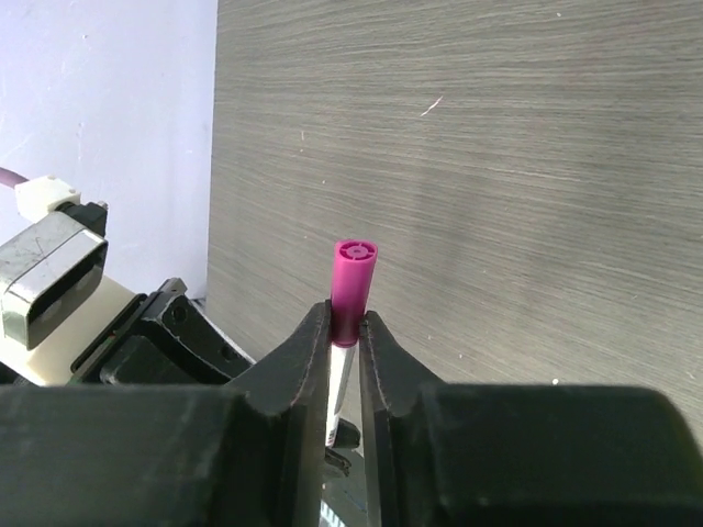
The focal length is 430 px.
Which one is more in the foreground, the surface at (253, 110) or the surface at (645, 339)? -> surface at (645, 339)
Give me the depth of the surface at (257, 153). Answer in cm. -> 57.7
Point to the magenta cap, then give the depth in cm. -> (353, 272), 12.7 cm
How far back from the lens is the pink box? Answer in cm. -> Pink box not visible.
